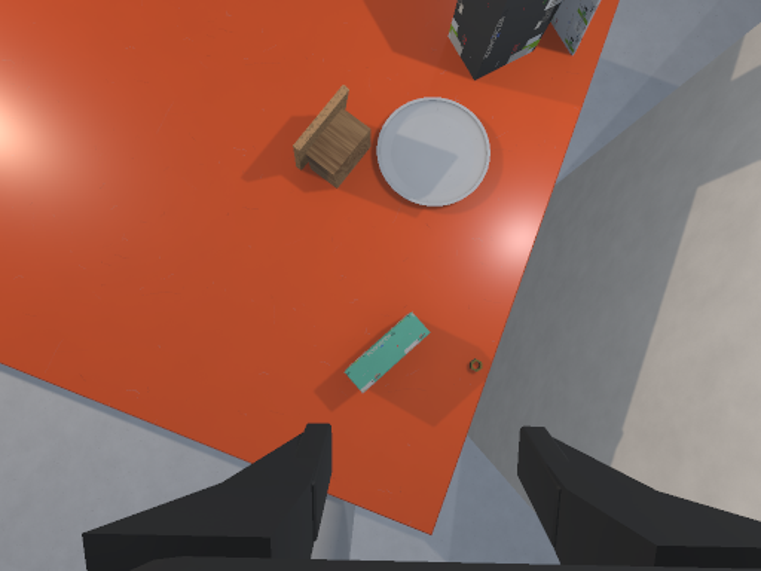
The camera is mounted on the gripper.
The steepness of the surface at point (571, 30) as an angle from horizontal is 76°.
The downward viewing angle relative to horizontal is 84°.
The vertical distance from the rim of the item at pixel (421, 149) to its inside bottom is 0.3 inches.
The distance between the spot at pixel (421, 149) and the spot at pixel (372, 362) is 10.4 inches.
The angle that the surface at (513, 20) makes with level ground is 90°.
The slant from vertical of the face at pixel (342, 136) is 90°.
